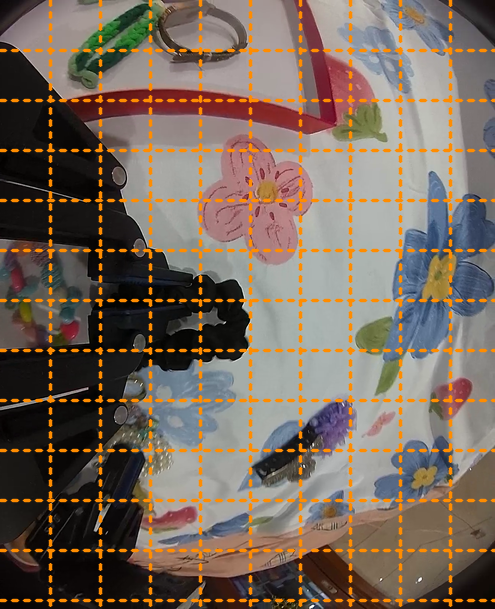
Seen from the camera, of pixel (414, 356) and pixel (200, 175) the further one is pixel (414, 356).
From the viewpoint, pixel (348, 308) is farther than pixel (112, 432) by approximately 14 centimeters.
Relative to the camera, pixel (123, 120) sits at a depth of 9 centimeters.
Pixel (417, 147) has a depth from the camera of 17 centimeters.
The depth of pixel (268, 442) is 22 centimeters.
